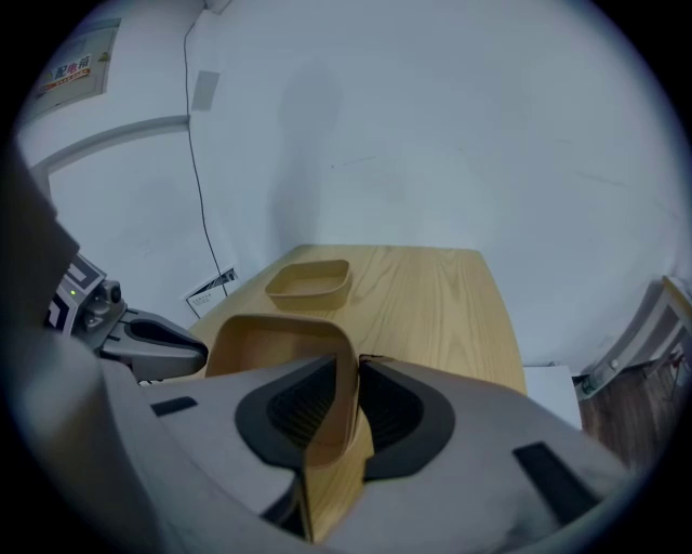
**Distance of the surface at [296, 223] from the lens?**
58.3 centimeters

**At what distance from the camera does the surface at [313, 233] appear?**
57.5 centimeters

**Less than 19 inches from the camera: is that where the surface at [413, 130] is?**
Yes

